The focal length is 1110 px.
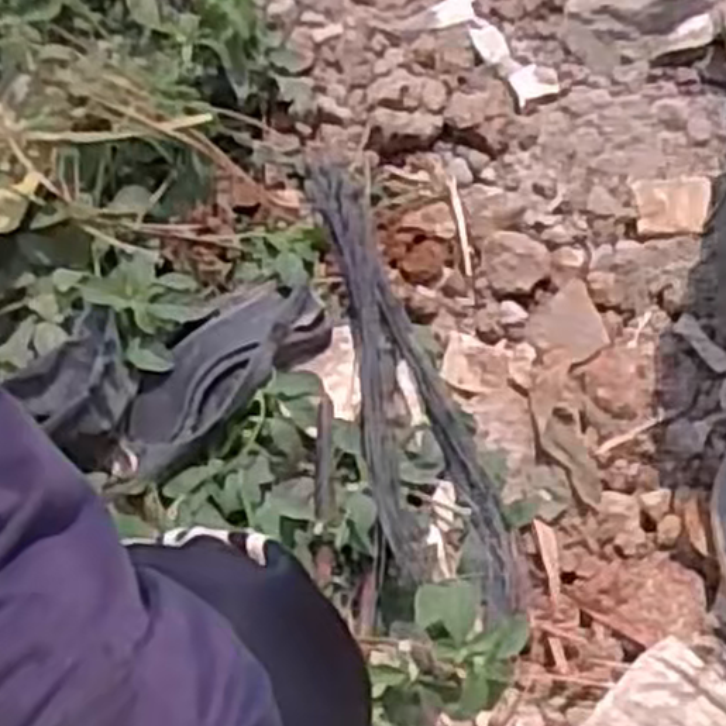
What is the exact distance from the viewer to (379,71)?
1.020 m

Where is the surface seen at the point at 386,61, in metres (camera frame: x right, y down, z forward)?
(0.023, -0.274, 1.024)

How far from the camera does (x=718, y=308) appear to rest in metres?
0.867

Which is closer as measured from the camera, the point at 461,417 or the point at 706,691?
the point at 706,691

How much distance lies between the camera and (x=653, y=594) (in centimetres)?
73.8

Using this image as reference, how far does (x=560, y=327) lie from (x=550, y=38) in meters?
0.318

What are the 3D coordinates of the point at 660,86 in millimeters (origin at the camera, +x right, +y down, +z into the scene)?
(265, -245, 985)

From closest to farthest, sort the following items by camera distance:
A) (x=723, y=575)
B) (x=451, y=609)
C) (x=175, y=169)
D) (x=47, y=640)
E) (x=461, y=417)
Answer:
(x=47, y=640)
(x=451, y=609)
(x=723, y=575)
(x=461, y=417)
(x=175, y=169)

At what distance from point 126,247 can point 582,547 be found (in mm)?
425

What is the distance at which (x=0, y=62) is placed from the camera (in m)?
1.010

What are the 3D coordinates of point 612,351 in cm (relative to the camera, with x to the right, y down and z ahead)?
(19.1, -0.8, 83.8)

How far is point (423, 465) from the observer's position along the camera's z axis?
2.627ft

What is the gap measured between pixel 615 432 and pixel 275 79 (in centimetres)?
45.2

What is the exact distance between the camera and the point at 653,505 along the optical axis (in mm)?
785

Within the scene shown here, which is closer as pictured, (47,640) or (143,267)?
(47,640)

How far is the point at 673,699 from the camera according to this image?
0.671 metres

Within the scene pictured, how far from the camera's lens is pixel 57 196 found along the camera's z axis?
893 millimetres

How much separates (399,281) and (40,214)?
290 millimetres

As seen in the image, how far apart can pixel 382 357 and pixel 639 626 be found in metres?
0.270

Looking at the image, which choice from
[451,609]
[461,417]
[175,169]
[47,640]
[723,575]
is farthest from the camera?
[175,169]

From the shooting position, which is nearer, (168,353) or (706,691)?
(706,691)

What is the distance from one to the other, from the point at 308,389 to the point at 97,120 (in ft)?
0.916

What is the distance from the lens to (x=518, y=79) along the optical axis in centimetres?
101.4
